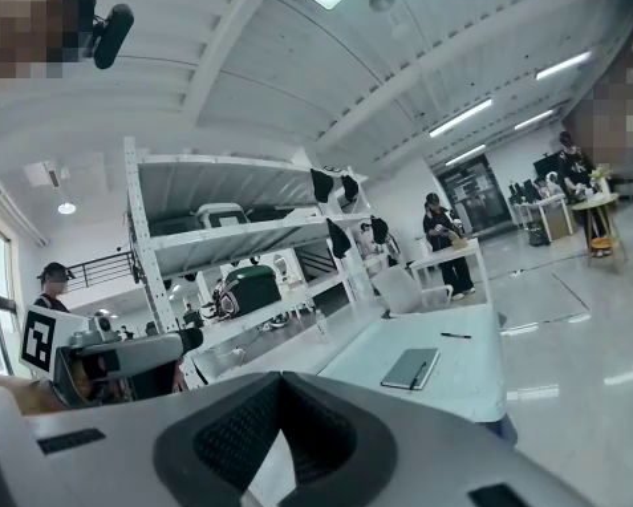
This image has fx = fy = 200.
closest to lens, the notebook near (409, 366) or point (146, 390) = point (146, 390)
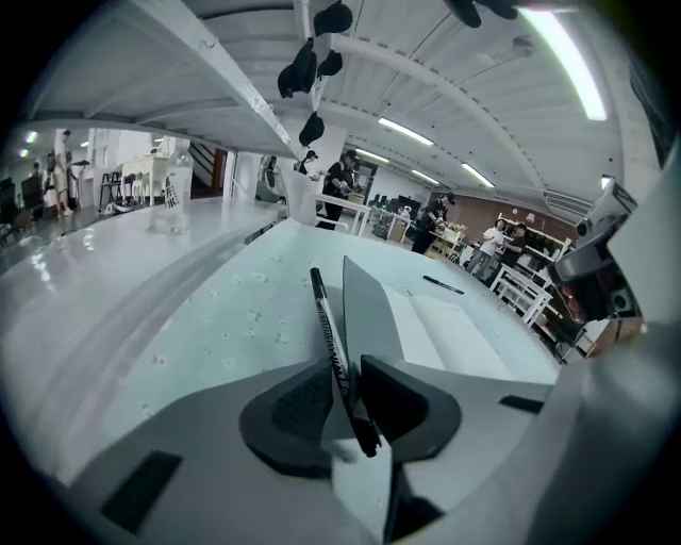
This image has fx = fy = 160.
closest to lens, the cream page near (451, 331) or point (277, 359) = point (277, 359)
